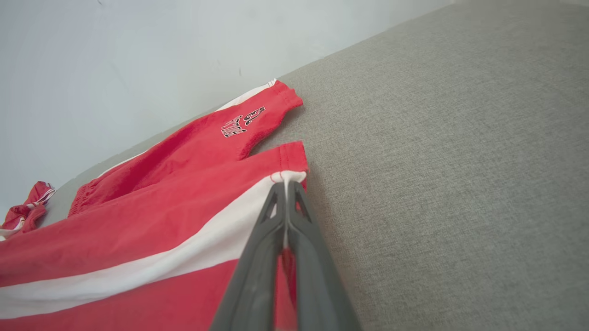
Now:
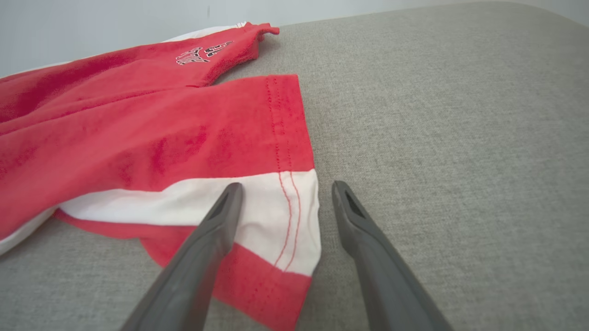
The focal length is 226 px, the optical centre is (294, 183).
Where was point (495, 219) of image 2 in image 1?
[442, 147]
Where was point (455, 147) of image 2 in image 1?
[417, 115]
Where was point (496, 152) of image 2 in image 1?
[444, 111]
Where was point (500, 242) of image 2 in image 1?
[445, 158]
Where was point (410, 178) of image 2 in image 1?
[389, 138]
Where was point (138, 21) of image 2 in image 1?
[193, 91]
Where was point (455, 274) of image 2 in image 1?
[418, 179]
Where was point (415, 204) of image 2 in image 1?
[393, 151]
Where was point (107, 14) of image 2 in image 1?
[171, 91]
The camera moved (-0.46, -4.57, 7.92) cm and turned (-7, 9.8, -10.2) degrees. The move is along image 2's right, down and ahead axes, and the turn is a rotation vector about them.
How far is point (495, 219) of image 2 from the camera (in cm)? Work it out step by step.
In image 1: (442, 147)
Lens distortion: too large to triangulate
Depth by eye: about 9.6 cm
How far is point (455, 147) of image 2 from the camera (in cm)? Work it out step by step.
In image 1: (417, 115)
Lens distortion: small
Without the rotation = (417, 115) rotated by (7, -9.8, 10.2) degrees = (386, 109)
Disparity in x = 386 - 455 = -69 px
Pixels from centre = 386 - 294 = 92 px
Depth = (focal length * move right - pixels from centre * move ahead) / disparity = (226 * (-0.46) - 92 * 7.92) / (-69) = (-103.96 - 728.64) / (-69) = -832.6 / (-69) = 12.1 cm
